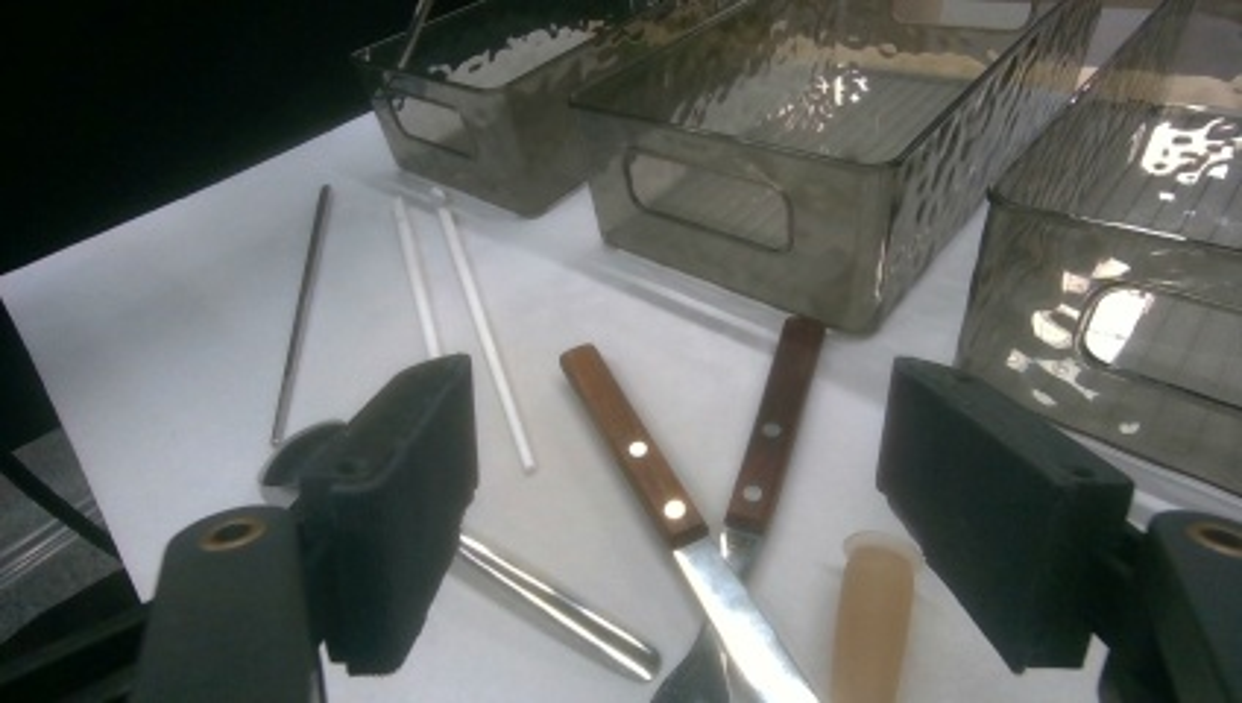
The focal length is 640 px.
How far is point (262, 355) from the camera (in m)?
0.32
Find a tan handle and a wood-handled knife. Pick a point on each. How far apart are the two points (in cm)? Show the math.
Tan handle: at (877, 587), depth ≈ 16.6 cm
Wood-handled knife: at (765, 666), depth ≈ 16.6 cm
Gap across the image ≈ 3.6 cm
Depth gap = 16.6 - 16.6 = 0.0 cm
Distance = √(gap across the image² + depth gap²) = √(3.6² + 0.0²) = 3.6 cm
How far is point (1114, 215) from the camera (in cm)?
28.6
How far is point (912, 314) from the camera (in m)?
0.26
